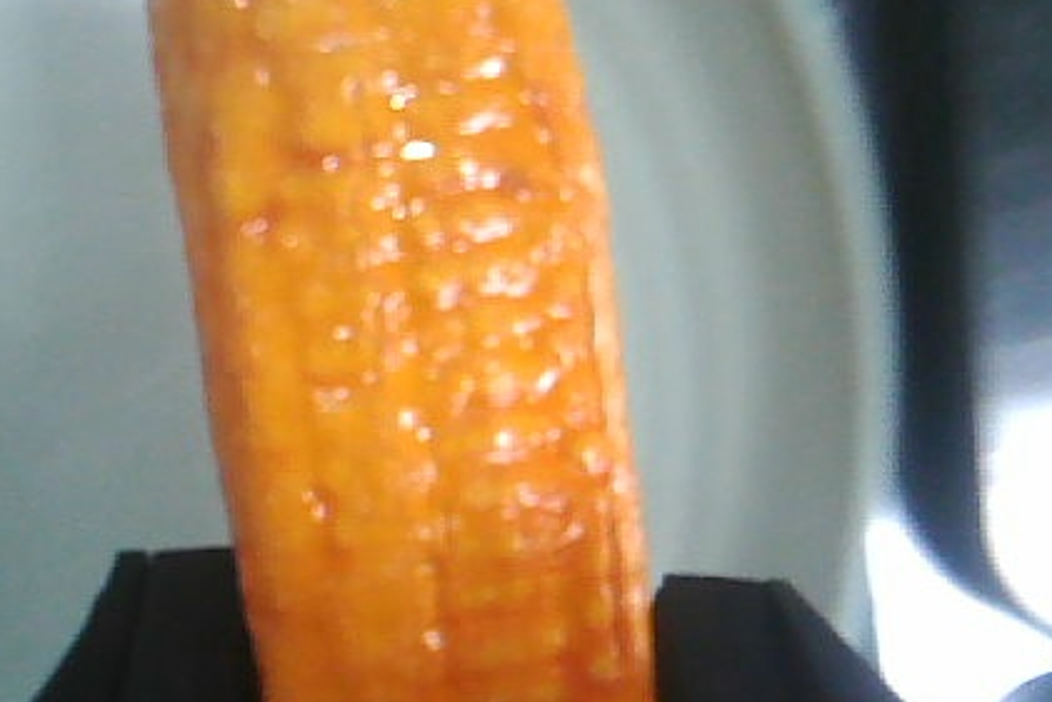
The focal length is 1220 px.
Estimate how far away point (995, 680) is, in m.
0.161
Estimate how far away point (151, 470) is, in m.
0.154
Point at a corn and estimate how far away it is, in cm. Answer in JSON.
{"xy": [386, 156], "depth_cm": 8.2}
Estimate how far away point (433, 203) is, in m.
0.083
